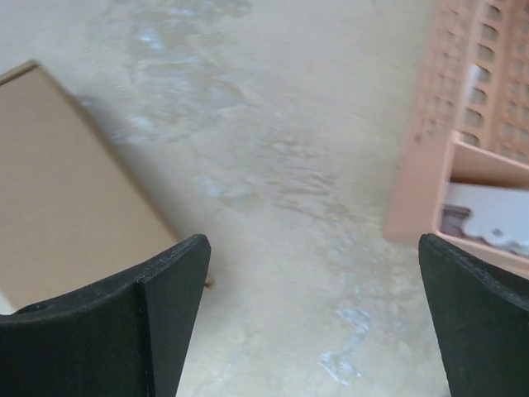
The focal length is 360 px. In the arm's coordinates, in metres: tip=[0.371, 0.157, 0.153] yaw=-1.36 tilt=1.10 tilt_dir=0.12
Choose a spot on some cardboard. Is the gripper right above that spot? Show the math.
Cardboard: at (63, 223)
Spot straight below the gripper: (282, 257)
Offset right in the image ≈ -0.139 m
Offset up in the image ≈ 0.015 m
Image right, in the arm's axes = (cos(yaw), sin(yaw)) = (cos(-1.36), sin(-1.36)) = (0.209, -0.978)
Image up, in the arm's axes = (-sin(yaw), cos(yaw)) = (0.978, 0.209)
Move = offset right * image right + offset up * image up = -0.139 * (0.209, -0.978) + 0.015 * (0.978, 0.209) = (-0.014, 0.139) m
New position = tip + move = (0.371, 0.157) + (-0.014, 0.139) = (0.357, 0.296) m
Distance to move = sqrt((-0.014)^2 + 0.139^2) = 0.140 m
Lined up (within 0.02 m)? 0.140 >= 0.02, so no
